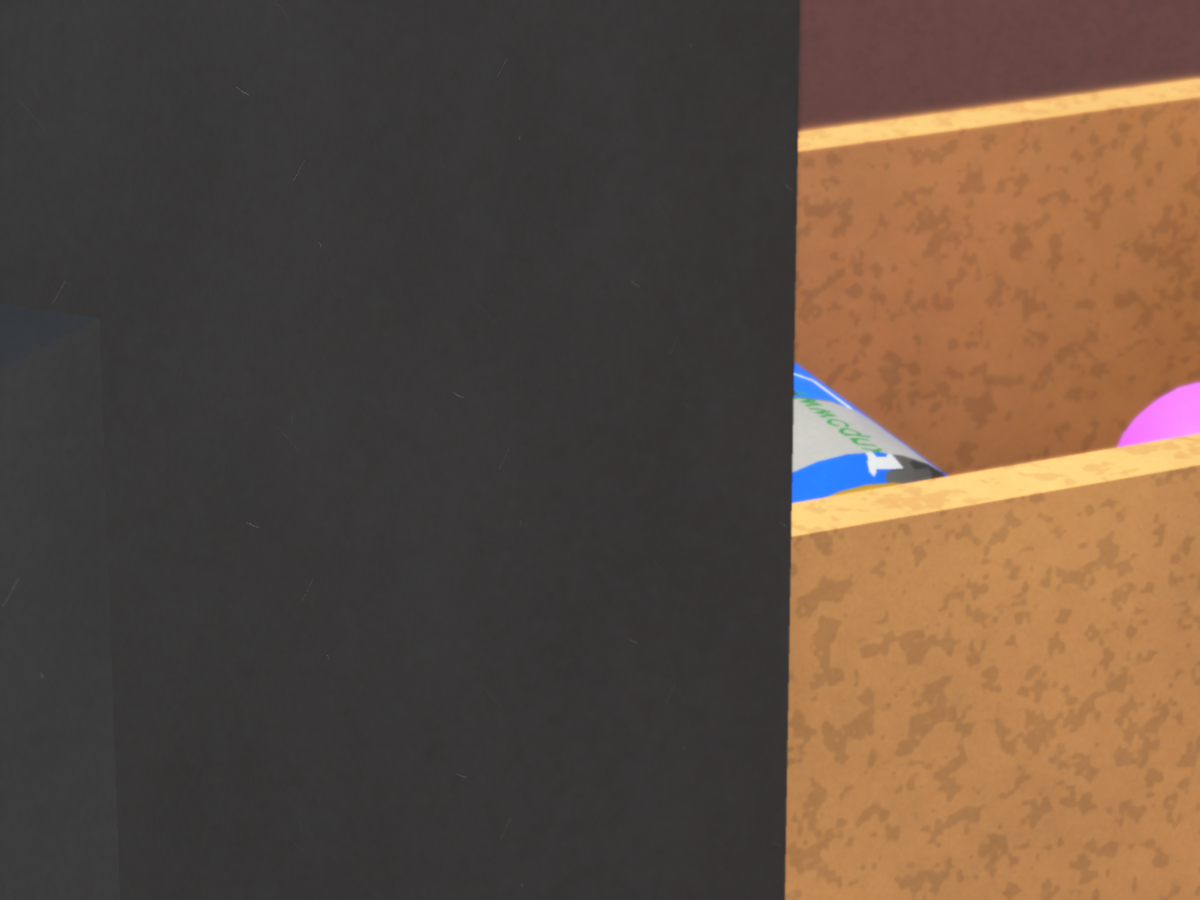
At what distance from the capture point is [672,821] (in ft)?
2.164

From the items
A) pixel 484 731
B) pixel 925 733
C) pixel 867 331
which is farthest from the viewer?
pixel 867 331

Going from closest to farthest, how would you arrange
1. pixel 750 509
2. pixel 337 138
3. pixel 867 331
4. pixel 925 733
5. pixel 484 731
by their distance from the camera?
pixel 337 138
pixel 484 731
pixel 750 509
pixel 925 733
pixel 867 331

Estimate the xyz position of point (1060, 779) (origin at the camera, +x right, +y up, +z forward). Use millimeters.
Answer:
(73, -52, 735)

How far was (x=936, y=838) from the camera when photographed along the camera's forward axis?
2.386 ft

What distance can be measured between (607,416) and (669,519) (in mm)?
29

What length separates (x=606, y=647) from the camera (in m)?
0.629

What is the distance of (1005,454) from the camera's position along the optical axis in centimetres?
94.3

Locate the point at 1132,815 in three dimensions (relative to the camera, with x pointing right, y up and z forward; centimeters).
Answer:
(8.6, -5.9, 74.4)

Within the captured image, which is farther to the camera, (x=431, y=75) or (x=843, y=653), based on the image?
(x=843, y=653)

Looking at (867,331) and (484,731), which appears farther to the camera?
(867,331)

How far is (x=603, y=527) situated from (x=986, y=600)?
11.3 cm

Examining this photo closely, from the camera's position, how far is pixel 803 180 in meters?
0.902

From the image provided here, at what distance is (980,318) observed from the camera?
36.63 inches

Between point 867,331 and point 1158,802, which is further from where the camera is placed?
point 867,331

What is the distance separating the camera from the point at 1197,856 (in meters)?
0.752

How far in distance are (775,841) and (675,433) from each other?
8.6 centimetres

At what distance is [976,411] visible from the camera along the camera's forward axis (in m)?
0.937

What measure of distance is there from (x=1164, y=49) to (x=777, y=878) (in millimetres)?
4020

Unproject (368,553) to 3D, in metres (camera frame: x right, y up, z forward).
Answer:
(-0.028, -0.013, 0.560)

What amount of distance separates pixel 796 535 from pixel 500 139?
0.139m

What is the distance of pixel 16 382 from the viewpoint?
1.411 ft

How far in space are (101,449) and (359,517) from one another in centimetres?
11.2
